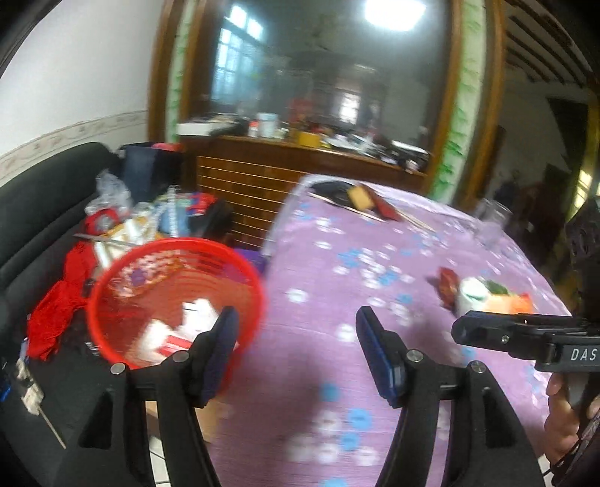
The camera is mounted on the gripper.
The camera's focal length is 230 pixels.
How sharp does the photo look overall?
Somewhat soft and blurry
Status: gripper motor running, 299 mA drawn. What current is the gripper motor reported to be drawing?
299 mA
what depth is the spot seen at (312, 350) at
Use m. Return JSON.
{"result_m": 0.230}
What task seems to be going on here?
Someone seems to be using hand-held grippers to pick up or tidy household items around a covered table.
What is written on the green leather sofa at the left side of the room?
The sofa at the left is black, not green, and no writing can be seen on it.
